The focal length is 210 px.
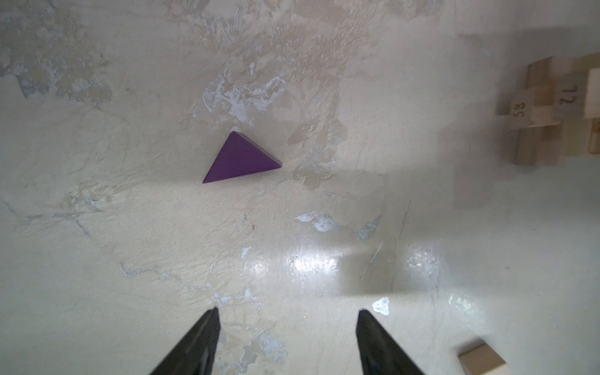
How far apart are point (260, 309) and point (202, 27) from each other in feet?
0.744

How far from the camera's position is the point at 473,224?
0.183 metres

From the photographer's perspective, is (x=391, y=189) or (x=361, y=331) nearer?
(x=361, y=331)

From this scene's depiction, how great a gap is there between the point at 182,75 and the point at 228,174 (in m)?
0.087

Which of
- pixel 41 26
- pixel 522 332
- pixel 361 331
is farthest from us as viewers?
pixel 522 332

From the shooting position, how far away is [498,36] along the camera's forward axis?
163 mm

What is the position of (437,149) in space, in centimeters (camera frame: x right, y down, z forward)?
(12.4, -2.4, 17.4)

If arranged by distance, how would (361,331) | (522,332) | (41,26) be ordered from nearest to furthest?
1. (361,331)
2. (41,26)
3. (522,332)

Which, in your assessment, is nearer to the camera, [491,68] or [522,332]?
[491,68]

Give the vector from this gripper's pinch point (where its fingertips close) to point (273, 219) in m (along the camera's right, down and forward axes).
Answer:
(-0.012, -0.020, 0.088)

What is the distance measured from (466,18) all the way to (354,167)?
0.134 m

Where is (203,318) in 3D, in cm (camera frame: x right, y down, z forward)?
(-3.3, 5.0, 8.1)

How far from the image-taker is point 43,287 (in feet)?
0.627

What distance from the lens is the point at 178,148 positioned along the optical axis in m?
0.174

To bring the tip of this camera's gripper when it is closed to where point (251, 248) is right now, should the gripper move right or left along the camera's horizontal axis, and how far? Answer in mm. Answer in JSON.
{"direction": "left", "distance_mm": 32}

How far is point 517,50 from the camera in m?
0.164

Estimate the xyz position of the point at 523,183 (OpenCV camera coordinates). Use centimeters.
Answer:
(20.0, 0.2, 17.8)

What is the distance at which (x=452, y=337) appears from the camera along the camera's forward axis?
0.198 m

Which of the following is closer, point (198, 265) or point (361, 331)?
point (361, 331)

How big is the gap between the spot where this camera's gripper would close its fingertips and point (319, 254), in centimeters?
9.7

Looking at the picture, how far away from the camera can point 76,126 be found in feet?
0.562

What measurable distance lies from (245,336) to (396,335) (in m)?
0.142

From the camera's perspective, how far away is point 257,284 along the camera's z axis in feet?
0.624

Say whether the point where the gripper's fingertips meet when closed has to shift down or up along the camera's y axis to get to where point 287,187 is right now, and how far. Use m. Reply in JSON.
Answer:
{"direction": "up", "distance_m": 0.046}

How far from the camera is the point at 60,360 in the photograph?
0.201m

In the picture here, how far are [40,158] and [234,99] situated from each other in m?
0.170

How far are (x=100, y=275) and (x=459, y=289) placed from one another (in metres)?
0.326
